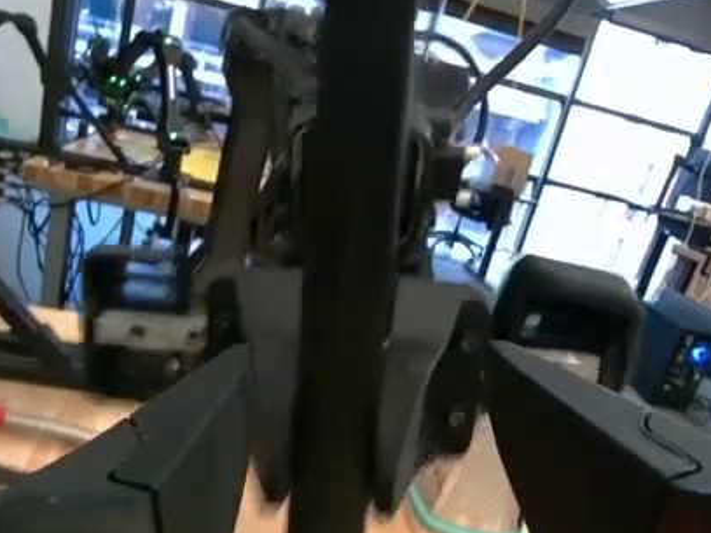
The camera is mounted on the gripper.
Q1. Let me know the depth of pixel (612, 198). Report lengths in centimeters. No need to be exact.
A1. Approx. 454 centimeters.

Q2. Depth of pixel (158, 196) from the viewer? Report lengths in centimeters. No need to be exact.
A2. Approx. 160 centimeters.

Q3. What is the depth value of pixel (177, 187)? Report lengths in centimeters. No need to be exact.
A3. Approx. 157 centimeters.

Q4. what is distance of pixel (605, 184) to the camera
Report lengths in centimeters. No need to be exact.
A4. Approx. 454 centimeters.

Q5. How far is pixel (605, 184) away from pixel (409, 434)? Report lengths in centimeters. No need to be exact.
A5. Approx. 486 centimeters.

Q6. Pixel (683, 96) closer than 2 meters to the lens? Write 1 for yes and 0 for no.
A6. 0

